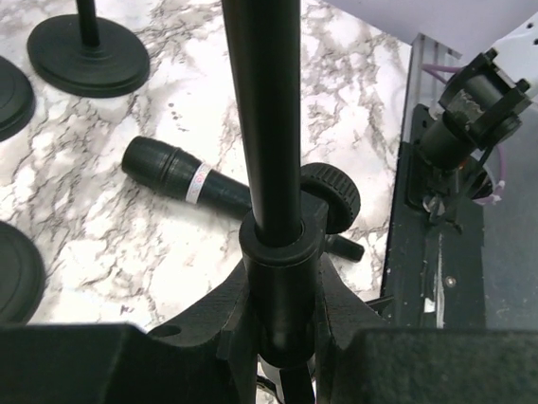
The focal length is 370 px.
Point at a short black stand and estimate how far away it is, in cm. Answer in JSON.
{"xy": [87, 55], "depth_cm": 37.3}
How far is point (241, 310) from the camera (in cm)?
8.8
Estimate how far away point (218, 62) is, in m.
0.46
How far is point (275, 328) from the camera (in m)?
0.10
